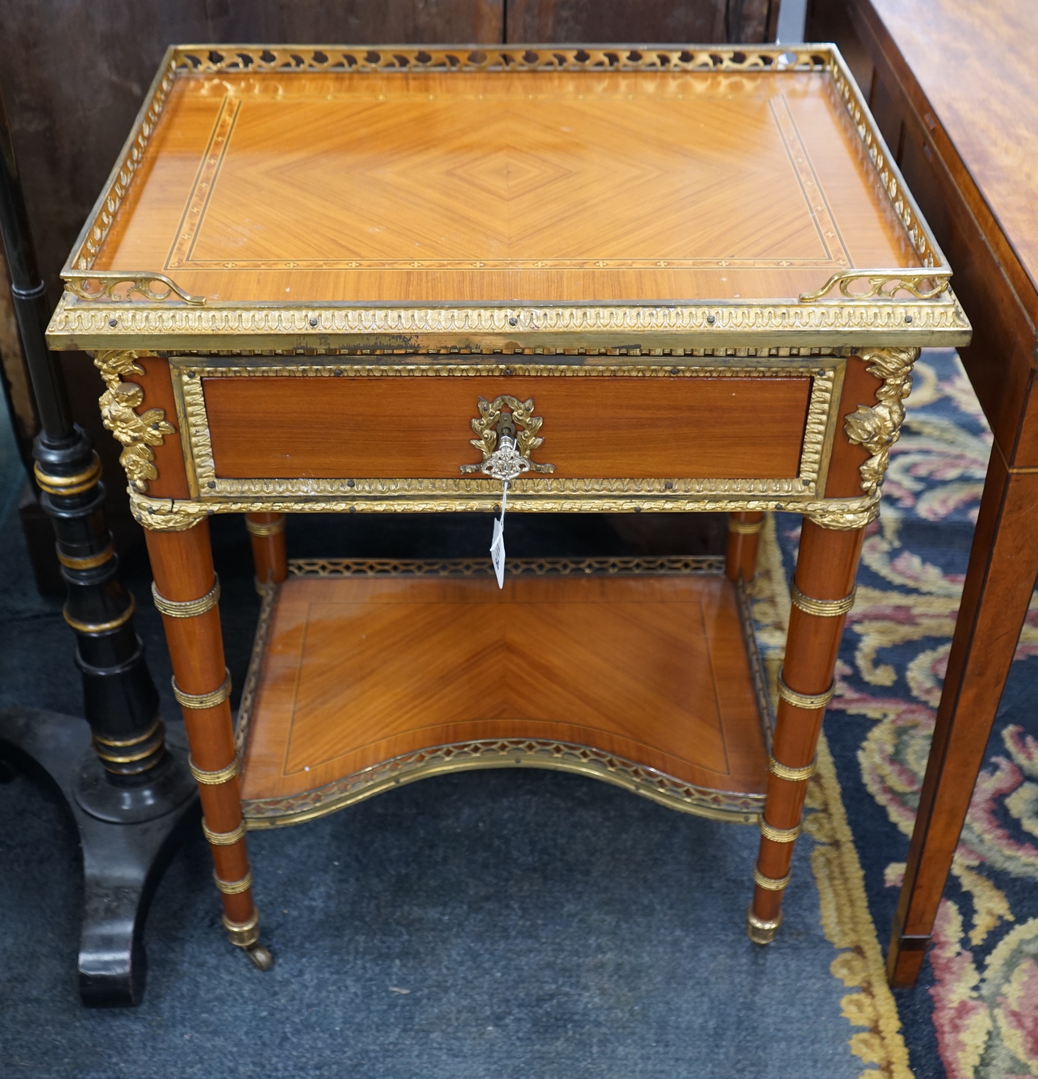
> What's the 3D distance the white auction tag near <500, 542> to the gilt brass leg ring near <188, 604>? I need it in meters.
about 0.2 meters
> From this vantage point, how far off is the brass sabot foot near <249, 940>? I need it in meters.
about 1.4 meters
> Now find how far the brass sabot foot near <249, 940> is from the marquetry table top near <505, 189>. I need it in meters.
about 0.6 meters
> please estimate depth for the gilt brass leg ring near <188, 604>
I need it in meters.
about 1.3 meters
> How far off is the marquetry table top from whoever took this picture? I need it in meters.
about 1.3 meters
> Which has the larger distance to the camera, point <618, 701> or the white auction tag?
point <618, 701>
> Taking 0.8 meters as the threshold, is point <852, 521> beyond it from the camera? (Y/N)
Y
